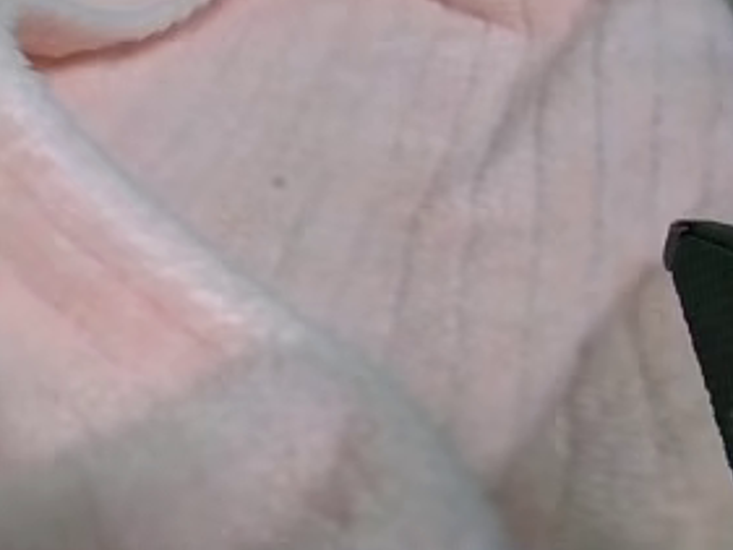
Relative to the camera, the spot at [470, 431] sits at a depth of 14.8 centimeters.
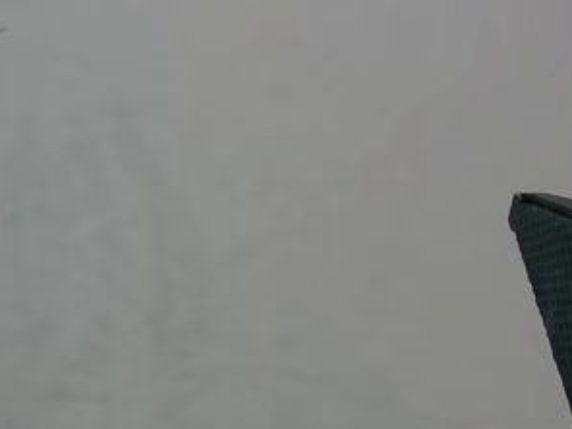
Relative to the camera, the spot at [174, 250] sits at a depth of 21.6 centimeters.
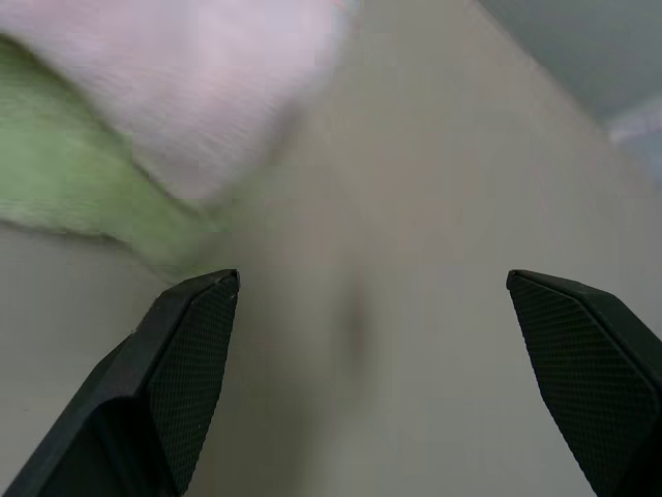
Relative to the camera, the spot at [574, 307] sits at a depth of 7.7 centimeters.
